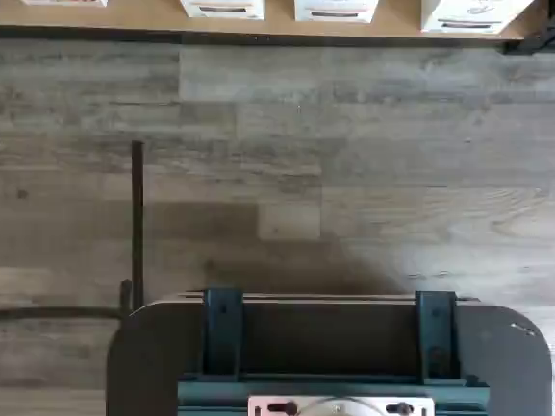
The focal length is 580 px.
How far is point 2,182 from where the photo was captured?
1.011m

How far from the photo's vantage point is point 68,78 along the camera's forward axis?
3.315ft

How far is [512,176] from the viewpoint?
38.47 inches

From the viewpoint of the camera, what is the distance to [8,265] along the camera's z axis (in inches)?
39.70

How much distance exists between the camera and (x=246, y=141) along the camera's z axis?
0.996 metres

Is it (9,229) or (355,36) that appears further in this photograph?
(9,229)

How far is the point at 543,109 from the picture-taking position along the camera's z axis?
97.8cm

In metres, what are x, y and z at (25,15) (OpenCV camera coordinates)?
(-0.400, -0.305, 0.938)

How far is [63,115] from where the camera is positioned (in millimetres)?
1010

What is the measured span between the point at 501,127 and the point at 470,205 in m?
0.141

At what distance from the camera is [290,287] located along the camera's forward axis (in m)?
0.987

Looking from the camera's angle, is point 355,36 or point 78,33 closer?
point 355,36

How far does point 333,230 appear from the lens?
0.985 m

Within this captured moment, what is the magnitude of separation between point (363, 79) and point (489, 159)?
0.253m

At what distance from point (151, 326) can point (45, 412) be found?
536mm

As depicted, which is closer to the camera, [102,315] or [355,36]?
[355,36]

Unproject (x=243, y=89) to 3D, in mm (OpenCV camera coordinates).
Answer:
(-58, -203, 998)

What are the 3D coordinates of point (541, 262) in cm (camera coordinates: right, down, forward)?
(44.3, 9.2, 97.4)

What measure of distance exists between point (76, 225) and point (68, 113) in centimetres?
19.2

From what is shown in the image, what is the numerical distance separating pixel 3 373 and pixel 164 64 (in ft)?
1.960

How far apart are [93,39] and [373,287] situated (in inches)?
25.15
